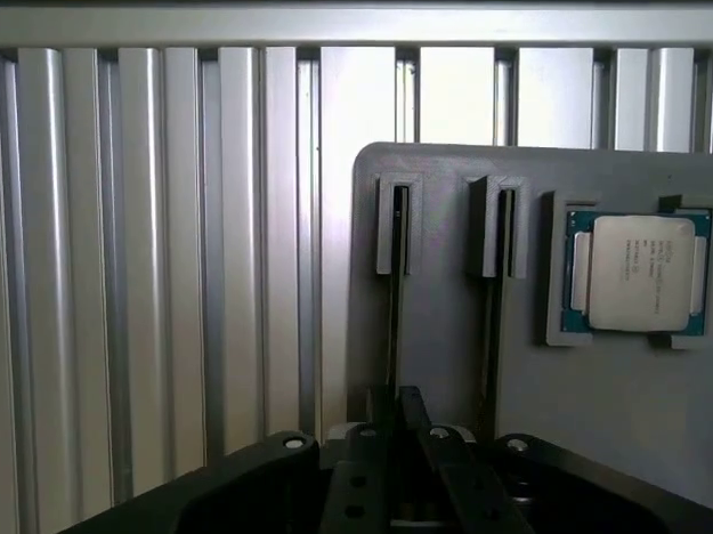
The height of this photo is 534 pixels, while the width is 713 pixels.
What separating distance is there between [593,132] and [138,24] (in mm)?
189

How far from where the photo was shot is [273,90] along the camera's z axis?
180 mm

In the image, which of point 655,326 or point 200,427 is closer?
point 655,326

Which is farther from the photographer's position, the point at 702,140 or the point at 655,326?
the point at 702,140

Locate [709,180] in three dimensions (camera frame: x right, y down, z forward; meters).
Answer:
(0.138, -0.034, 0.174)

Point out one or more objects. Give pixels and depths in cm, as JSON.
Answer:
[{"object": "holder plate", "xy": [448, 336], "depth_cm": 17.6}, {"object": "ram", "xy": [395, 316], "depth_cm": 16.6}, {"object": "processor chip", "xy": [631, 272], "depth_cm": 16.2}]

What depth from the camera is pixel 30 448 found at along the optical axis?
7.35 inches

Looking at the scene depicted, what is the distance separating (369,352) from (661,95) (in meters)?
0.157

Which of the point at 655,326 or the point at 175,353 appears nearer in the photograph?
the point at 655,326

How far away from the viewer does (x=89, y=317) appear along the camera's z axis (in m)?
0.183

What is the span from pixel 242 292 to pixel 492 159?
0.368 ft

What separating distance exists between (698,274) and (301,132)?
160mm

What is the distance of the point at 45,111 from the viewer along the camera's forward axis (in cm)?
18.0

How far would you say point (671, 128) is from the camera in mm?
181

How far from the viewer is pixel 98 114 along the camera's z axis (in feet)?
0.590

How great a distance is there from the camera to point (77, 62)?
0.179 metres

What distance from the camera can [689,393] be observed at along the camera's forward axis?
17.8cm

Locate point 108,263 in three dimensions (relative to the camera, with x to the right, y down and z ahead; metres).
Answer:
(-0.102, -0.002, 0.184)
